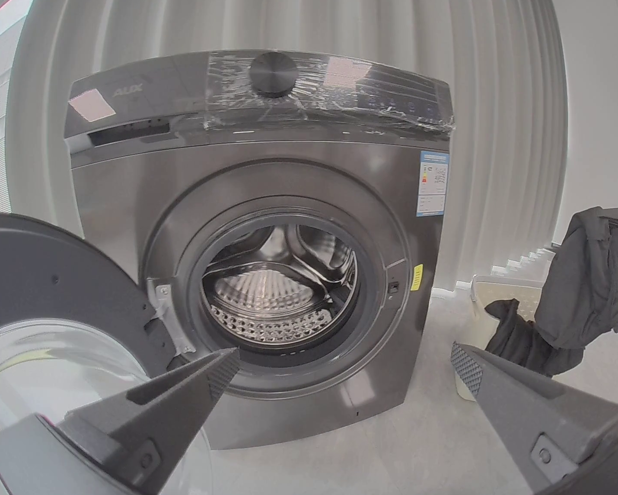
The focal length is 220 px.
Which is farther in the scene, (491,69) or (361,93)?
(491,69)

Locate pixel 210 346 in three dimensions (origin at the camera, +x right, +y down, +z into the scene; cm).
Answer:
(-17.1, 16.7, 35.6)

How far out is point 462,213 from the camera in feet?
3.07

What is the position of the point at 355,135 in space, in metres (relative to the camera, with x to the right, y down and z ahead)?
(0.060, -0.151, 0.277)

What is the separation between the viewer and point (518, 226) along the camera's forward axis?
117.7cm

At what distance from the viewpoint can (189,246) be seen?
0.965ft

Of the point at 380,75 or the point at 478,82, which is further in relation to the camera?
the point at 478,82

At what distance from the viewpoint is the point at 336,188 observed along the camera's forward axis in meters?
0.31

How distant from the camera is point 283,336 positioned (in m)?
0.51

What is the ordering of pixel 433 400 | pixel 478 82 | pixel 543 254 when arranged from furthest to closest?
pixel 543 254, pixel 478 82, pixel 433 400

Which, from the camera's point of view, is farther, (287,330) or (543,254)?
(543,254)

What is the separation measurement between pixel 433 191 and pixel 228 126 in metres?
0.33

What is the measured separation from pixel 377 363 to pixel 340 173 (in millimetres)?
406

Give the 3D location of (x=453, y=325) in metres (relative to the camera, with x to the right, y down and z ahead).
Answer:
(0.658, 0.370, 0.876)

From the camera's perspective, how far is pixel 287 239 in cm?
61.9

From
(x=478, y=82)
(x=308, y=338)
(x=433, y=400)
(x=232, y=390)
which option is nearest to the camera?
(x=232, y=390)

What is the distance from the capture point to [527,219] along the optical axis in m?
1.15

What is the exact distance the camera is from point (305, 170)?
28.9cm

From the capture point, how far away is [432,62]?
645mm

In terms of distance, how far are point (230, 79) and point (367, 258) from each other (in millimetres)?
318

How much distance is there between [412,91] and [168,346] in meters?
0.52

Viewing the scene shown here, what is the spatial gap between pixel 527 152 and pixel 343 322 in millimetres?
1570

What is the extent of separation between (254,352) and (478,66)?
1.43 meters
